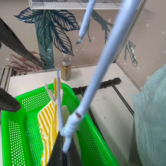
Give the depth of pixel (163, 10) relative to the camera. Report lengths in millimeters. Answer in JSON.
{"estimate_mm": 487}

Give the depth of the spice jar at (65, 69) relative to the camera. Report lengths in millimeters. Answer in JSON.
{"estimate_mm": 477}

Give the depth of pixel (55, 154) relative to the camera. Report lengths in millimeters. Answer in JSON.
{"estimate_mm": 62}

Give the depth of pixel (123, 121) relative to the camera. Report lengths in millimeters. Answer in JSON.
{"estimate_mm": 457}

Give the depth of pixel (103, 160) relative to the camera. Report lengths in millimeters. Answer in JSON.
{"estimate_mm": 293}

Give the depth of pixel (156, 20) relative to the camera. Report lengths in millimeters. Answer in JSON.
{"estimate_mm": 514}

